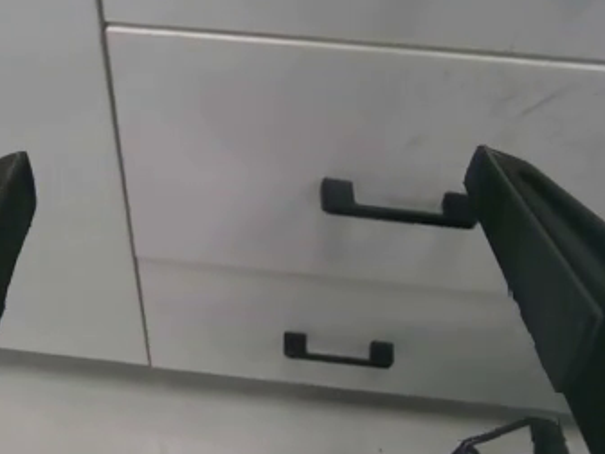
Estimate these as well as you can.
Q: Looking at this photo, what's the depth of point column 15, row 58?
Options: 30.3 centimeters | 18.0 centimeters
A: 30.3 centimeters
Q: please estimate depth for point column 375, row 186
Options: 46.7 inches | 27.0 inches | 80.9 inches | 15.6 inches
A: 15.6 inches
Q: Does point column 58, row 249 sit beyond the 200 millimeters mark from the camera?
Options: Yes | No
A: Yes
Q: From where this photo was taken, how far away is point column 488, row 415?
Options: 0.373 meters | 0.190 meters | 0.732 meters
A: 0.732 meters
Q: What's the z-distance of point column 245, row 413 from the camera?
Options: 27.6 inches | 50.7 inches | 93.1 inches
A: 27.6 inches
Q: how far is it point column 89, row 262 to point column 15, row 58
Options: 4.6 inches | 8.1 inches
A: 8.1 inches
